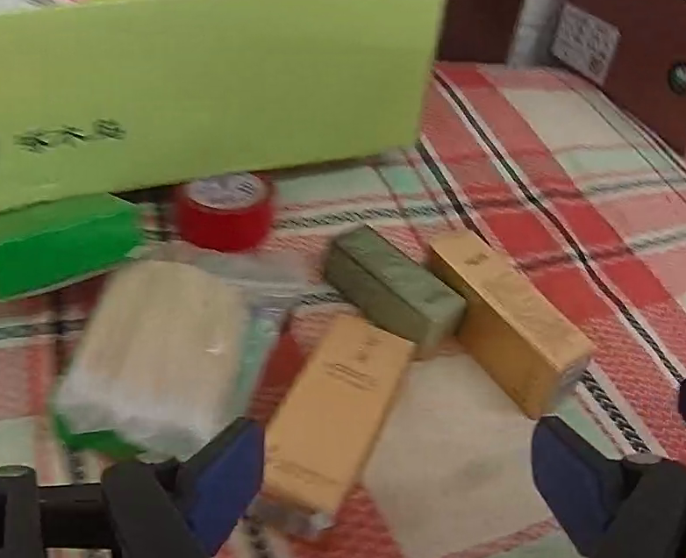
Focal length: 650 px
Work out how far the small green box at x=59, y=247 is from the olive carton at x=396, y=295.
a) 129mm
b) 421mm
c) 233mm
a)
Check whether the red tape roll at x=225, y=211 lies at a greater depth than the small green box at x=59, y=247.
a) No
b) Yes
b)
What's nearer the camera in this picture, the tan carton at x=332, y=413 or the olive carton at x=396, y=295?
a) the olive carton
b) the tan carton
b)
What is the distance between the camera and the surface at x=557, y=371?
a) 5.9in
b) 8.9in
b)
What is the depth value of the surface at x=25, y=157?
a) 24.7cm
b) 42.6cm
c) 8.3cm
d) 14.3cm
a)
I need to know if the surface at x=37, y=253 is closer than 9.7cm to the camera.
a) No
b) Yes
a)
